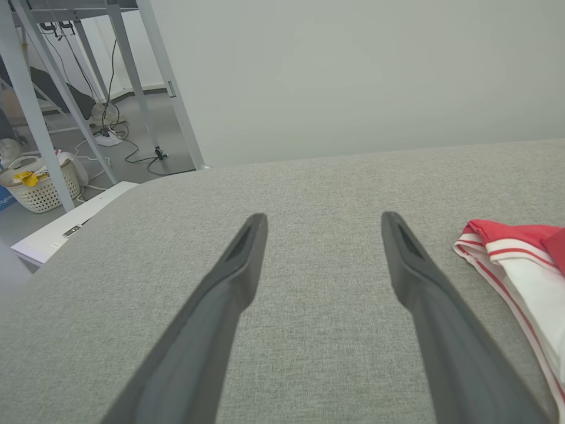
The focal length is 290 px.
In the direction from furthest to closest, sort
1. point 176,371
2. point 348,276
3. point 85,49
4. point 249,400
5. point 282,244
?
1. point 85,49
2. point 282,244
3. point 348,276
4. point 249,400
5. point 176,371

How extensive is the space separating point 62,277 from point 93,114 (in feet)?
6.879

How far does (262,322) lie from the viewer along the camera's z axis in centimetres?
21.2

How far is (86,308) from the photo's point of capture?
262mm

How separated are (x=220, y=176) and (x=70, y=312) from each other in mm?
230

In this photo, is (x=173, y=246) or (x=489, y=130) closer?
(x=173, y=246)

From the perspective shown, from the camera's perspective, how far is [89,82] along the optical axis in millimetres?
2144

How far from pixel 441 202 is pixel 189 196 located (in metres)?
0.302

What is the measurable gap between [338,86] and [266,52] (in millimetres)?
143

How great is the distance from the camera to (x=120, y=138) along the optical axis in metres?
1.754

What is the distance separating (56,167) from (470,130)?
114.8 cm

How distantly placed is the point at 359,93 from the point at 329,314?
1.463 feet

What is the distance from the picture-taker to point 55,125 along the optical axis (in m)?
2.253

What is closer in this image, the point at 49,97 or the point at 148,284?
the point at 148,284

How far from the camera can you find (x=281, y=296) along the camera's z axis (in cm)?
22.6

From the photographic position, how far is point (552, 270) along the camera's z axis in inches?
6.88

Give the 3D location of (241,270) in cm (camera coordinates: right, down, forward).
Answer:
(-1.1, 1.7, 8.4)

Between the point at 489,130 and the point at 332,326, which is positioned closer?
the point at 332,326

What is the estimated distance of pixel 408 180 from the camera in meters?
0.323

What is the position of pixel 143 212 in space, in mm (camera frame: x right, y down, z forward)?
(-173, 0, 379)

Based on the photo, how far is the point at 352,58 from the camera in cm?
48.7

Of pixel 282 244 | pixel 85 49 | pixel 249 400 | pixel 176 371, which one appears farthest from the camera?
pixel 85 49

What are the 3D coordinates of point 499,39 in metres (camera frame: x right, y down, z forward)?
(0.370, -0.296, 0.437)
